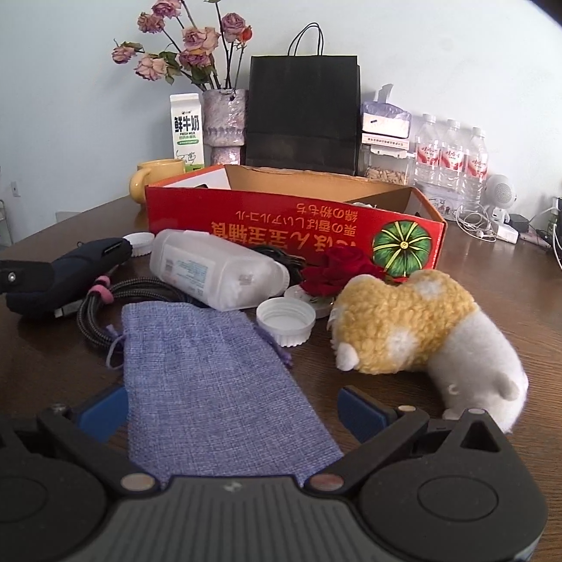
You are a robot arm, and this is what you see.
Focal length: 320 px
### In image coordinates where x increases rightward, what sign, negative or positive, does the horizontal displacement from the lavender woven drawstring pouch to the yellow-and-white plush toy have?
positive

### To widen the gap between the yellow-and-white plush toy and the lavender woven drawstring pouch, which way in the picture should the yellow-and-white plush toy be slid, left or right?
right

